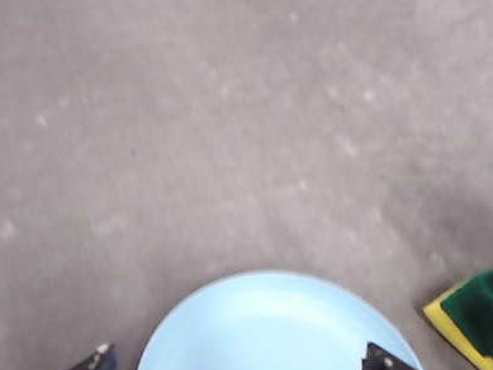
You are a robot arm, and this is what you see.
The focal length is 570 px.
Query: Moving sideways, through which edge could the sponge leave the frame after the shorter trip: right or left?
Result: right
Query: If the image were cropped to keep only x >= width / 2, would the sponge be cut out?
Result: no
